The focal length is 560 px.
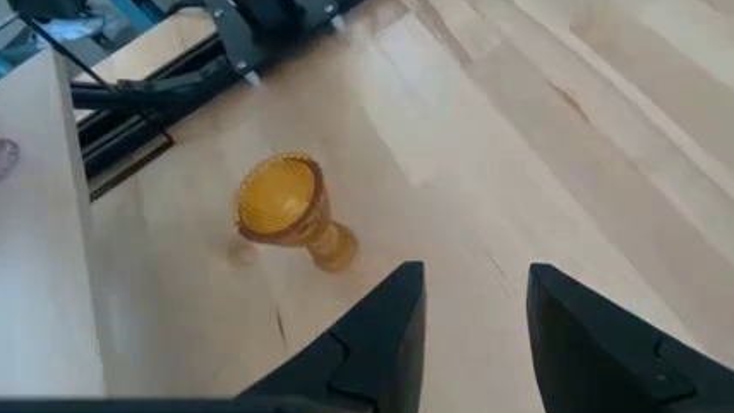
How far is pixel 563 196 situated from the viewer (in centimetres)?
39.5

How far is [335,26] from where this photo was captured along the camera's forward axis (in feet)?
1.940

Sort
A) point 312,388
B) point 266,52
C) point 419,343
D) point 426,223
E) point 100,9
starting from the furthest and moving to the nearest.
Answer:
point 100,9
point 266,52
point 426,223
point 419,343
point 312,388

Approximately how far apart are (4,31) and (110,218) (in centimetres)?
183.8

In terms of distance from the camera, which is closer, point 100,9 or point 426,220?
point 426,220

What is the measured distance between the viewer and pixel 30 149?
0.425 metres

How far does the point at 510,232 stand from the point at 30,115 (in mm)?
373

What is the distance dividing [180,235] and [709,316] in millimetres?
438

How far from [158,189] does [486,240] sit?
0.345 m

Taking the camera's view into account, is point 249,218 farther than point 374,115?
No

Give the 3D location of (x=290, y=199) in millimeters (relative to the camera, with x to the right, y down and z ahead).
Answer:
(-50, -5, 386)

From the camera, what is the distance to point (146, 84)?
0.591m

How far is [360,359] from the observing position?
0.068m

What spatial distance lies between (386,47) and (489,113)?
0.477 ft

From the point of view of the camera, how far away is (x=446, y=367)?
1.221 feet

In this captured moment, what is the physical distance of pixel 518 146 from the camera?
1.411 feet

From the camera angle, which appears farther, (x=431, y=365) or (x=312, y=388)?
(x=431, y=365)

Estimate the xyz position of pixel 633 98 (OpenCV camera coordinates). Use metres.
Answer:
(0.207, -0.084, 0.408)

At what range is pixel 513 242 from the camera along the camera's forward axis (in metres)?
0.394

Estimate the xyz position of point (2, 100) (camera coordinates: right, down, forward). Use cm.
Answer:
(-29.0, -8.6, 47.6)

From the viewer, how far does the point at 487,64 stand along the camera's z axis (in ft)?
1.588

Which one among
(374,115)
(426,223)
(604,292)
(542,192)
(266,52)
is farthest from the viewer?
(266,52)

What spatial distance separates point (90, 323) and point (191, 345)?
0.534 feet
